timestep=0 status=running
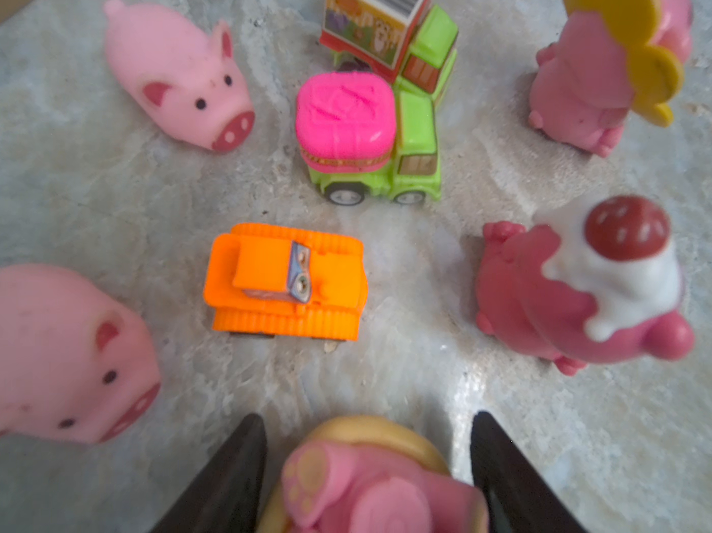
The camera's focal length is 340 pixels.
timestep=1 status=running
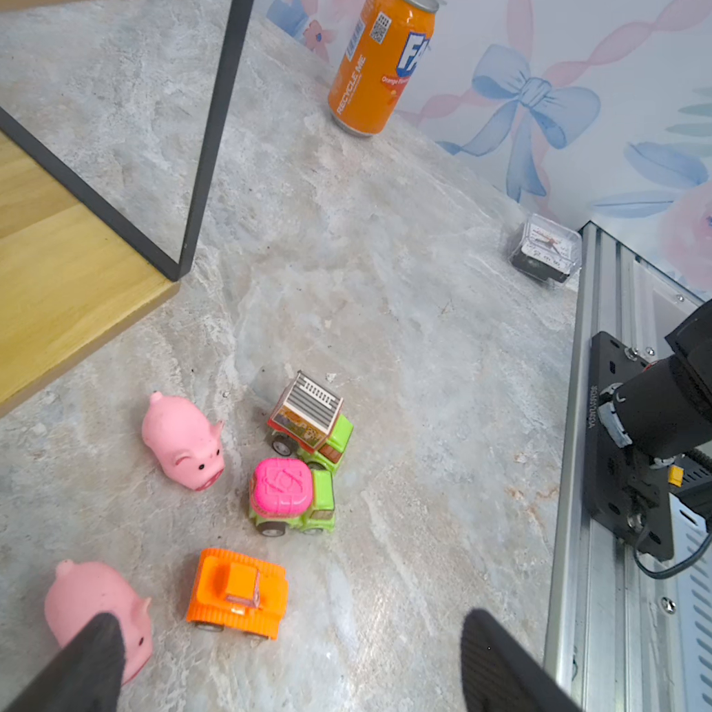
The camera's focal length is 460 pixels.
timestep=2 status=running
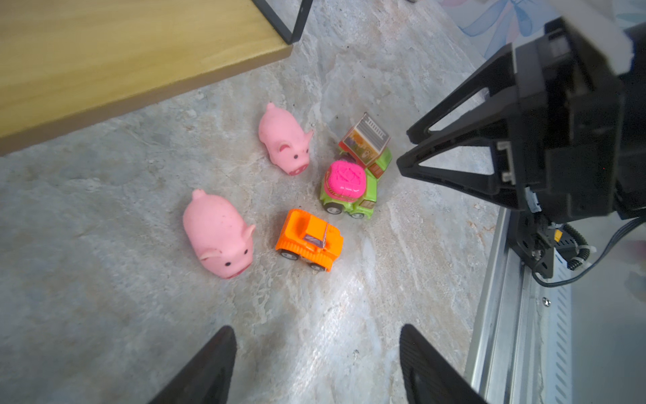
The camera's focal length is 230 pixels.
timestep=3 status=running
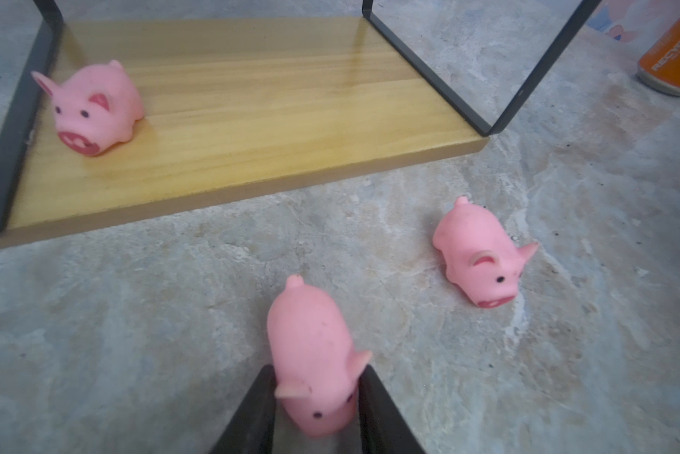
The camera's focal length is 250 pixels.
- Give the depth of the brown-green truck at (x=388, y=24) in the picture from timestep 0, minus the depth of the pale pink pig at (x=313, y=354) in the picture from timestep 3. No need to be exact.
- 1 in
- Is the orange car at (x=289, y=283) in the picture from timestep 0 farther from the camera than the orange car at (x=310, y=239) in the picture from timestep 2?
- no
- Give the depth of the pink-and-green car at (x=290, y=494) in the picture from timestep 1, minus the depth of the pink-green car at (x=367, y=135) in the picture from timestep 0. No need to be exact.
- 5 in
